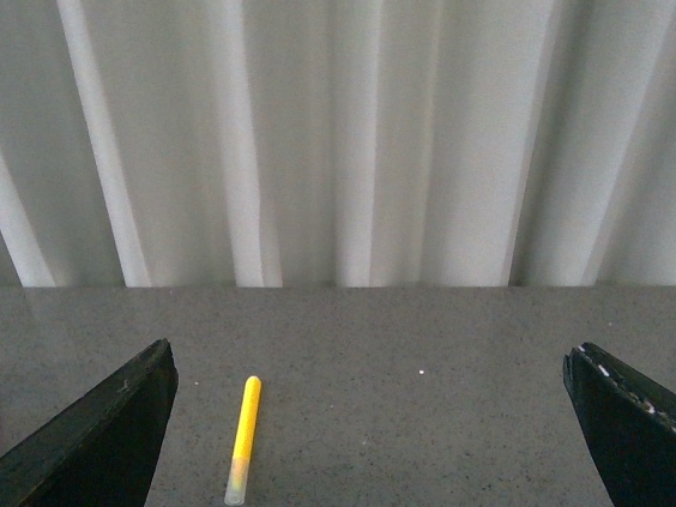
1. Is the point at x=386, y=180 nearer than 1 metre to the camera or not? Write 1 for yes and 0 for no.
1
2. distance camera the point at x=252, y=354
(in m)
0.534
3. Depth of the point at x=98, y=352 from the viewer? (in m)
0.537
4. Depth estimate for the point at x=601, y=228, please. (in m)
0.605
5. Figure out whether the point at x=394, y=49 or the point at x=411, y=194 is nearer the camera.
point at x=394, y=49
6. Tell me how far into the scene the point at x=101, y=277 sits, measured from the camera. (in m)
0.699
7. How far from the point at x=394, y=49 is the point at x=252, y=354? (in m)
0.366
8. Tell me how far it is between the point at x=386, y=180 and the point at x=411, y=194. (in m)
0.060
